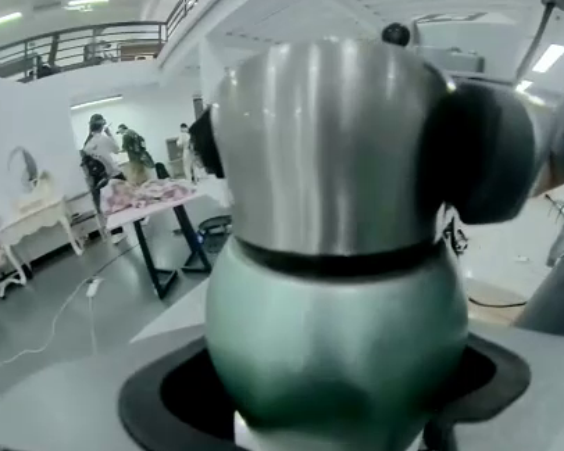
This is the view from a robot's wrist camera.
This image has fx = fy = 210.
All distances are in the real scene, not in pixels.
The distance from the spot at (x=197, y=275) to the spot at (x=304, y=192) is 205 centimeters.
The camera sees the spot at (x=271, y=78) at a depth of 10 centimeters.
Looking through the camera, the spot at (x=304, y=192) is about 10 centimeters away.
Along the camera's viewing axis, the spot at (x=146, y=293) is 179 centimeters out.
The vector from the spot at (x=146, y=293) to the spot at (x=327, y=97) has a length of 222 centimeters.
Between the spot at (x=197, y=275) and the spot at (x=327, y=97), the object deeper in the scene is the spot at (x=197, y=275).
The spot at (x=218, y=75) sits 257 centimeters from the camera.
The Euclidean distance from the spot at (x=218, y=75) to the spot at (x=359, y=35) measures 234 centimeters.
